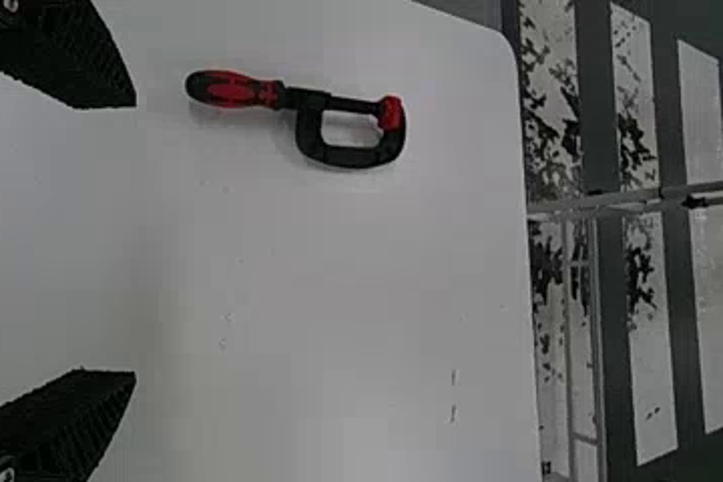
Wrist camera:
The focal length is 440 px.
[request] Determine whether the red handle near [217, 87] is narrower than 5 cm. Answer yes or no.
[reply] Yes.
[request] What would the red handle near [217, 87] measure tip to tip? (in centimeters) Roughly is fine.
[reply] 7
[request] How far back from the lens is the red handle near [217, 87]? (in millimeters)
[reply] 309
